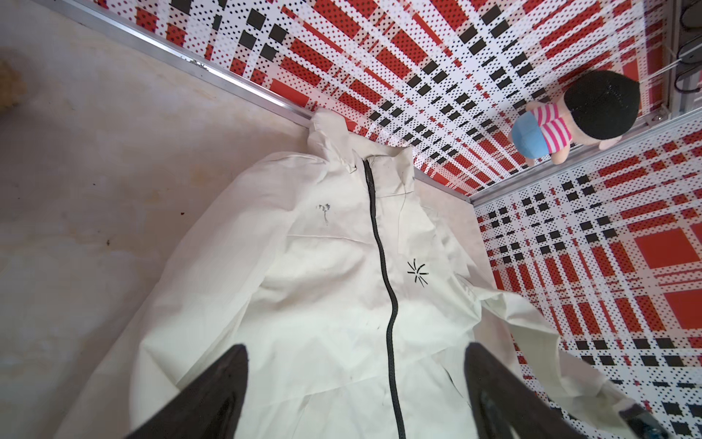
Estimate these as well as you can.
1. In this photo, does point (350, 286) lie less than 500 mm from the point the shot was taken from?
Yes
2. Estimate depth: point (222, 84). Measure in millimeters.
Somewhere near 346 mm.
3. Where along the depth axis is point (279, 145), counting from the camera in millimeters?
That's 363 mm.
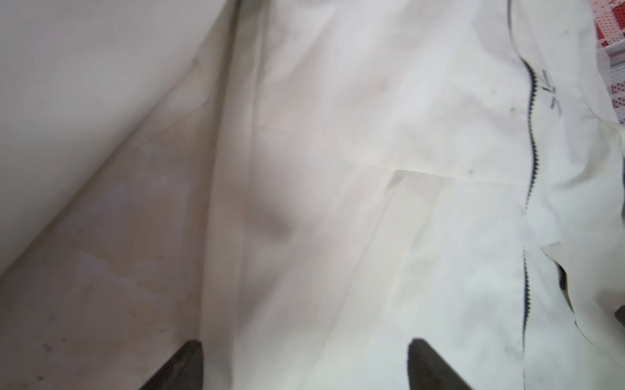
4. In this photo, does point (150, 137) lie less than 230 mm from the point the shot was taken from?
Yes
5. Estimate depth: point (344, 207). Measure in millimeters.
Somewhere near 147 mm.
6. Where along the depth axis is point (208, 115), counting from the camera in millimeters?
That's 116 mm.
